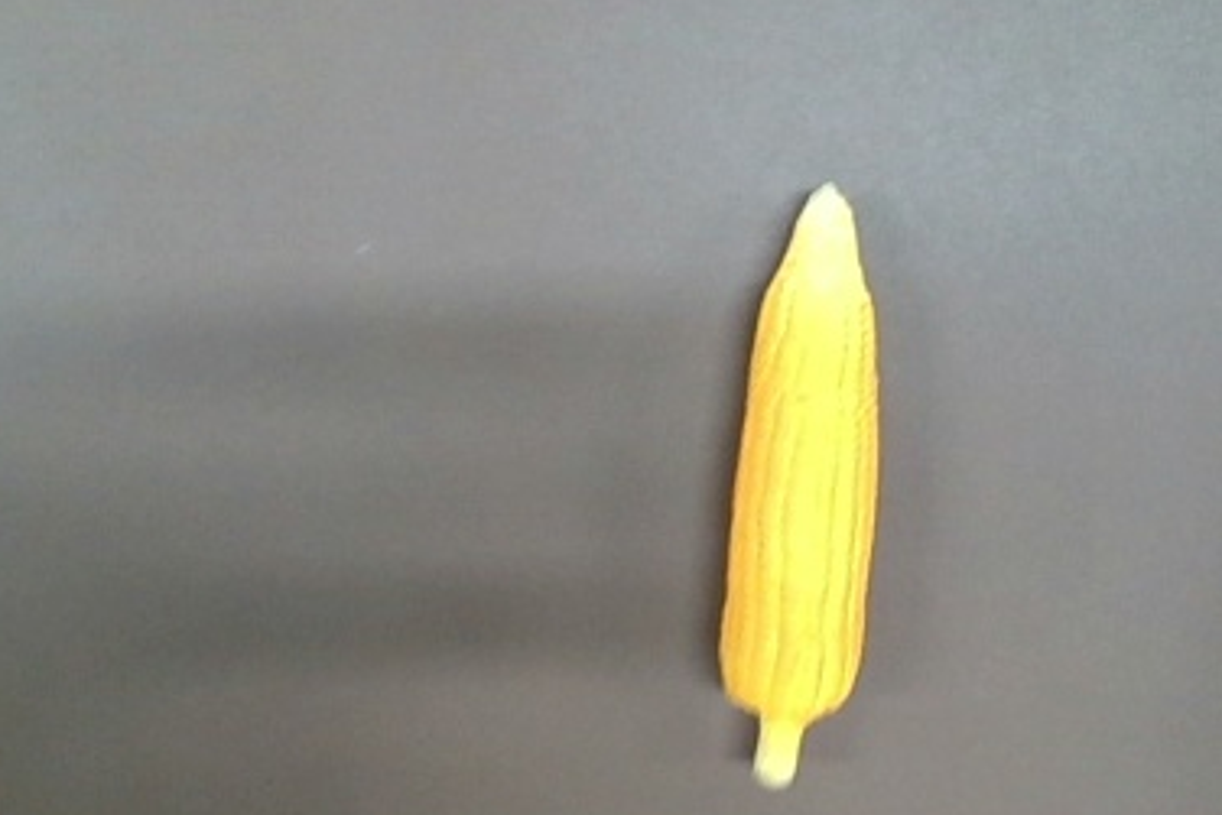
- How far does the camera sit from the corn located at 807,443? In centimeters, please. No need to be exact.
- 41 centimeters
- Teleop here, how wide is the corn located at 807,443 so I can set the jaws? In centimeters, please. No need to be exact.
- 5 centimeters
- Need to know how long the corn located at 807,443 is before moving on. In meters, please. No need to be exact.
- 0.21 meters
